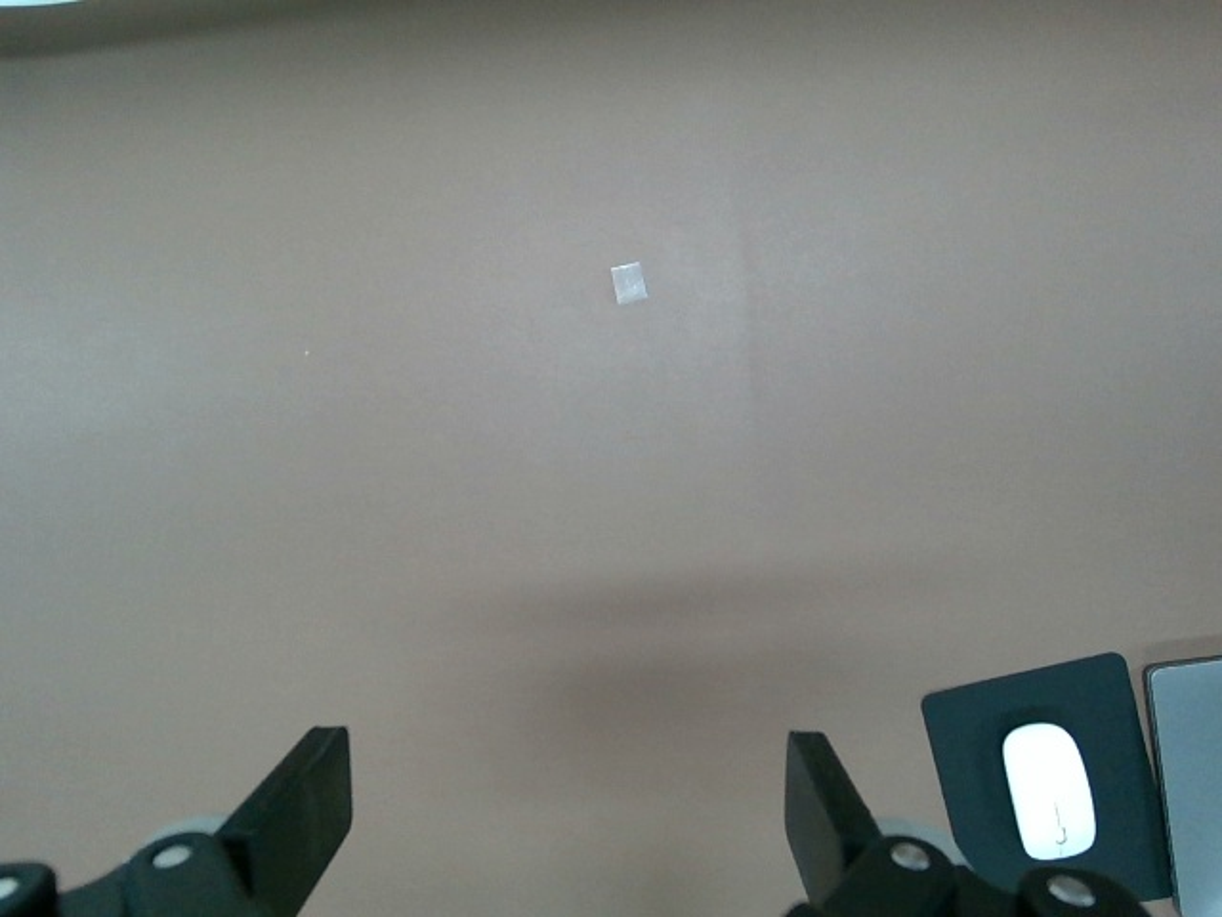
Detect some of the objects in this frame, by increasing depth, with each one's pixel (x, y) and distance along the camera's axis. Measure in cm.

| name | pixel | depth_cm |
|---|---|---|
| white computer mouse | [1047, 778] | 57.6 |
| black mouse pad | [1093, 698] | 58.4 |
| small white square | [629, 281] | 59.5 |

